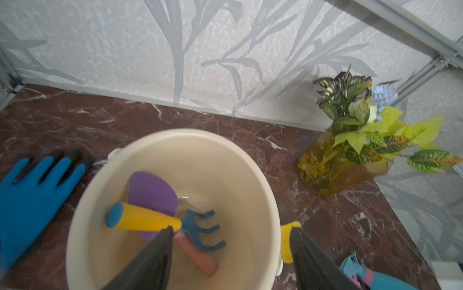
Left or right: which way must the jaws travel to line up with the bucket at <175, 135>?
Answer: Left
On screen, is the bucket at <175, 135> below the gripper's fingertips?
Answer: No
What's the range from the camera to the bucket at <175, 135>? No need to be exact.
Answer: 23 centimeters
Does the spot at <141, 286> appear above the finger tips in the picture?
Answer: No
